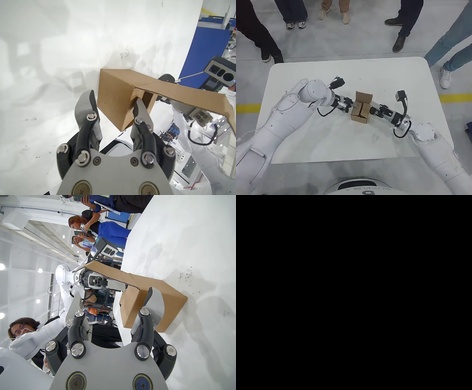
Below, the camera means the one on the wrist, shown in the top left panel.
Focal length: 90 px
Q: How far away does the surface at (38, 51) sit from the point where this was shot? Tell me briefly.
A: About 9.2 cm.
Q: Work out how far the surface at (49, 133) is from the camera's viewpoint. Tell me briefly.
A: 14.9 cm.
Q: Give me the depth of the surface at (118, 26). Tell me briefly.
A: Roughly 13.6 cm from the viewpoint.
Q: Are the camera and the carton @ (114, 95) more than 20 cm apart? Yes or no?
A: No.
